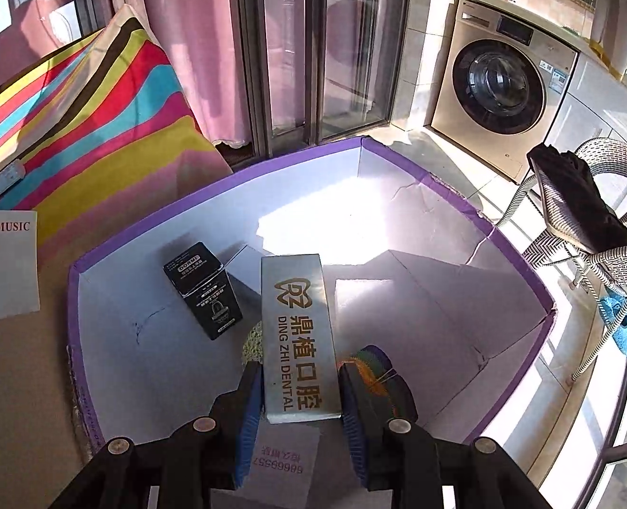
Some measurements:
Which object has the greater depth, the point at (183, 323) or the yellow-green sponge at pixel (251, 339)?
The point at (183, 323) is further away.
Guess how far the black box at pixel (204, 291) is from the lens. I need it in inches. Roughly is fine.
I'd say 8 inches.
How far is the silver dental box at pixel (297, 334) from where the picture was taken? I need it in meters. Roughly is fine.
I'd say 0.12 meters.
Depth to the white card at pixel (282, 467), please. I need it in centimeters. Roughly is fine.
Estimated at 17 centimeters.
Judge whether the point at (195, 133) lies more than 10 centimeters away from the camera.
yes
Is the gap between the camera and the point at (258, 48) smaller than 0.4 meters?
no
